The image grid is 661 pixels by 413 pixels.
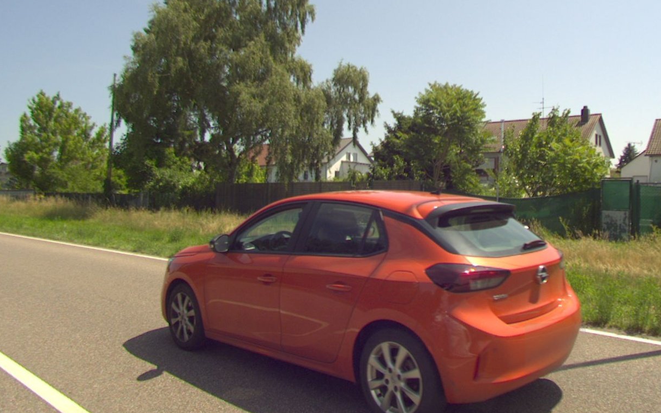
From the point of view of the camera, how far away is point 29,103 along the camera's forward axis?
55652 millimetres

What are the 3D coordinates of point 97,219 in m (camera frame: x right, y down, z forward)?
(-10.47, 0.54, 25.98)

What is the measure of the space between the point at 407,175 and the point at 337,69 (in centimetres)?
991

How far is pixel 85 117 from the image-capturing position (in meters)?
56.1

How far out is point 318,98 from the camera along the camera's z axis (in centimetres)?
2831

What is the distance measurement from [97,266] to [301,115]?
17.8 meters

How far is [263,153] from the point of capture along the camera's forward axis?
95.3ft

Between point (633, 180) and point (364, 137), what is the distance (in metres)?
18.3

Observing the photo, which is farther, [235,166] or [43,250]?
[235,166]

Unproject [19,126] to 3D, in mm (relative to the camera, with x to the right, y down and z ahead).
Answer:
(-29947, -7641, 55702)

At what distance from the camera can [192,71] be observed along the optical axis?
3002cm

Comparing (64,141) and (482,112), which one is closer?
(482,112)

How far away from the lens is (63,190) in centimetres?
5226

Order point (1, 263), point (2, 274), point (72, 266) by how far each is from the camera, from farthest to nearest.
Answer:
1. point (1, 263)
2. point (72, 266)
3. point (2, 274)

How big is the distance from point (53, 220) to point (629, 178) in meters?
25.1

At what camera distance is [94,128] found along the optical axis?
5493 cm

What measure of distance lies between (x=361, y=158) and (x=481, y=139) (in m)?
55.5

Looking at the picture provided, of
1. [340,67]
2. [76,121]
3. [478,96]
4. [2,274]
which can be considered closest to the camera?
[2,274]

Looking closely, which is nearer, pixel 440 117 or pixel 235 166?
pixel 440 117

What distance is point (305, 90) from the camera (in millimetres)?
31361

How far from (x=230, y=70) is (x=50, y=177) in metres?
31.7

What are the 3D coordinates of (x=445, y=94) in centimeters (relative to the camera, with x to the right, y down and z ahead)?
(449, -424, 2068)

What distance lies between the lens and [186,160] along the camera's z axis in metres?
43.9
